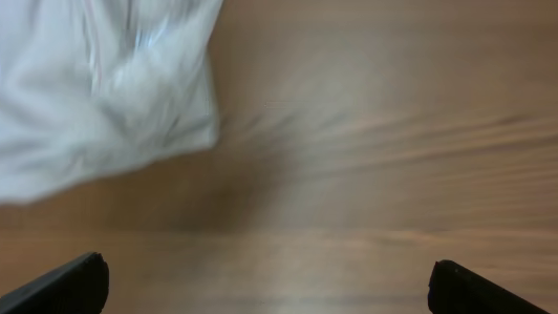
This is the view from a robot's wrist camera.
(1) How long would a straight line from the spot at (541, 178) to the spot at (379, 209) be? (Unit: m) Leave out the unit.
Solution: 0.181
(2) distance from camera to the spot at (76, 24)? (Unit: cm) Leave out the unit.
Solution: 25.4
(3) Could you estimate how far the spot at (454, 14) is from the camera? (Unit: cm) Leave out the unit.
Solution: 34.7
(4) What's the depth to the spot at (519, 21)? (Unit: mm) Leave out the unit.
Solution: 352
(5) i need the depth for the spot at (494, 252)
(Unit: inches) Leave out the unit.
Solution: 14.8
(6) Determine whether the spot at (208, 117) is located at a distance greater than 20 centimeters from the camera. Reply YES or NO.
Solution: YES
